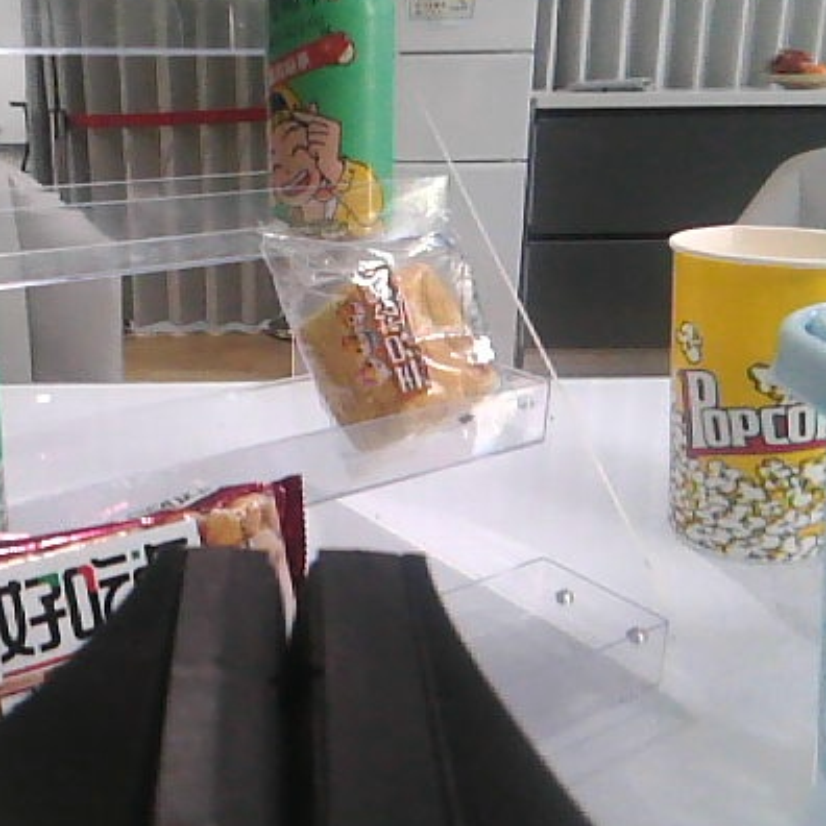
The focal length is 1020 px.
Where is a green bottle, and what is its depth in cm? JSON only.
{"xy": [328, 71], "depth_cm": 48.5}
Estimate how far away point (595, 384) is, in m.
0.926
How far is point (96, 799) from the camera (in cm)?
7.1
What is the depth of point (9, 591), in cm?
32.5
